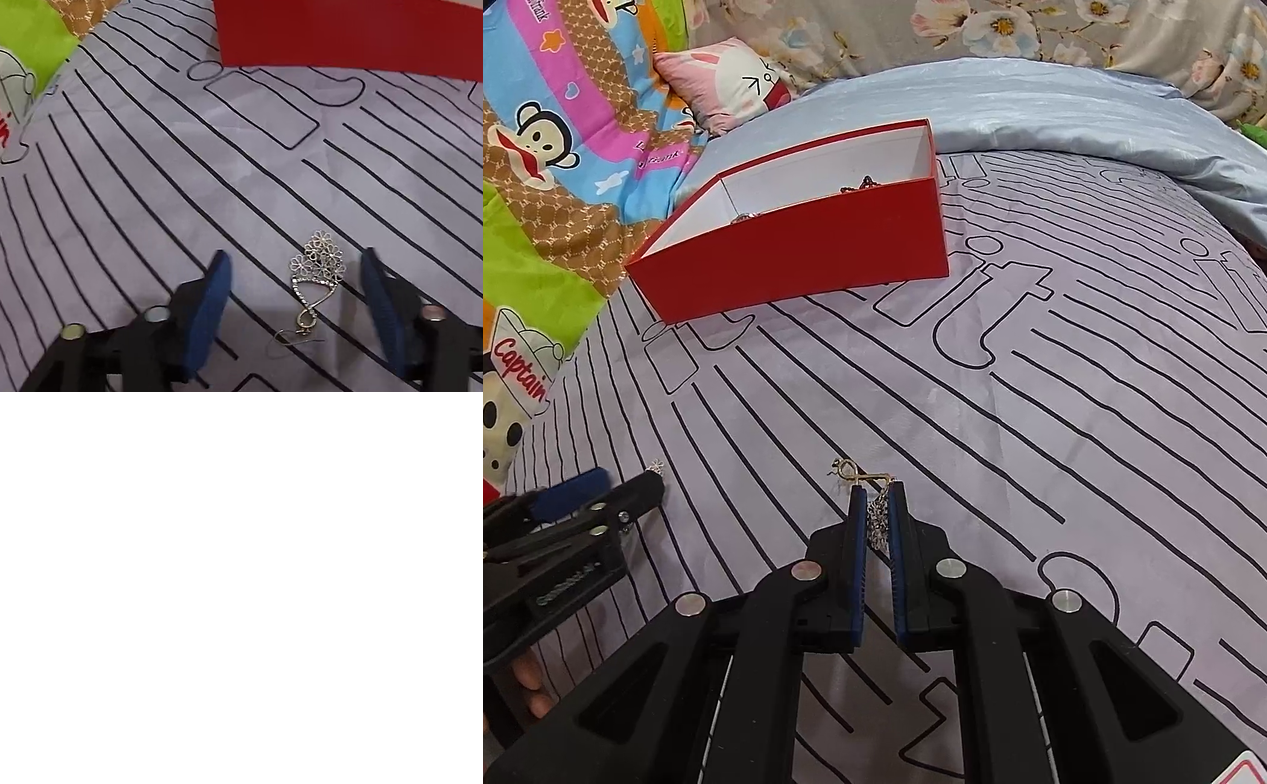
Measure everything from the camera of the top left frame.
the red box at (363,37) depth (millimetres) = 165
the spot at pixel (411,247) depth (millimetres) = 128
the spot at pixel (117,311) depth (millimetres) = 128
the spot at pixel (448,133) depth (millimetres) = 156
